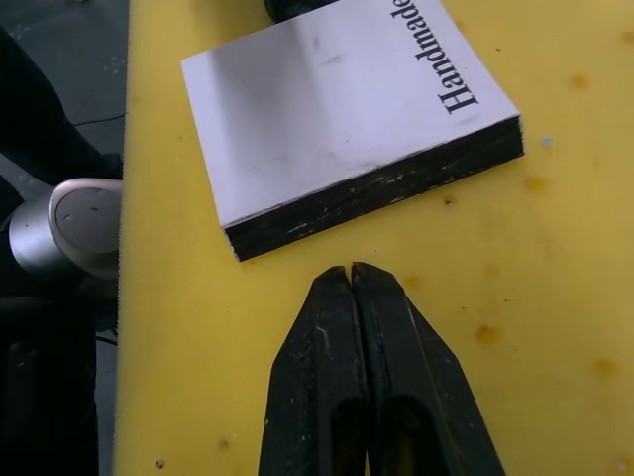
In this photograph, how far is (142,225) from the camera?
12.0 centimetres

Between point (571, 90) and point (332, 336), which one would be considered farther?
point (571, 90)

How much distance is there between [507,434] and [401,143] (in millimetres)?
75

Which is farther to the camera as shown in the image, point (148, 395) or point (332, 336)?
point (148, 395)

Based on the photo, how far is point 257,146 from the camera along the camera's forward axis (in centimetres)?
11.3

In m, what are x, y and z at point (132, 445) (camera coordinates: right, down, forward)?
(-0.048, 0.054, 0.098)

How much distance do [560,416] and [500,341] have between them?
0.019m

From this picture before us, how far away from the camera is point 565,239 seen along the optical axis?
99 millimetres

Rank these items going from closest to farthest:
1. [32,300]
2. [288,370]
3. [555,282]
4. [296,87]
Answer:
1. [288,370]
2. [555,282]
3. [296,87]
4. [32,300]

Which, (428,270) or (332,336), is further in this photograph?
(428,270)

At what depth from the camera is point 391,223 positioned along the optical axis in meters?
0.107

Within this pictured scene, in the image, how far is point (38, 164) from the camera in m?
0.834

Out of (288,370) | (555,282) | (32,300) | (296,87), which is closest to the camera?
(288,370)

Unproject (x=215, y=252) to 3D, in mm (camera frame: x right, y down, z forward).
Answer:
(-30, 5, 113)

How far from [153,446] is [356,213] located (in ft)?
0.264

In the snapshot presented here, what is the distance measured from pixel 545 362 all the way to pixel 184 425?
90mm

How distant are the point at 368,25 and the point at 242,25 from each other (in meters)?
0.052

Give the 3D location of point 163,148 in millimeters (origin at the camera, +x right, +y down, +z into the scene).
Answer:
(-52, -30, 130)

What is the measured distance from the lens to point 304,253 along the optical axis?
0.109 meters

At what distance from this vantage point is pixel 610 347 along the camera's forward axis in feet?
0.293

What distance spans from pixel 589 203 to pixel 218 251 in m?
0.102

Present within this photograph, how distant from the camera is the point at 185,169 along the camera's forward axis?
125 millimetres

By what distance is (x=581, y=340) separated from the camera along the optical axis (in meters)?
0.091
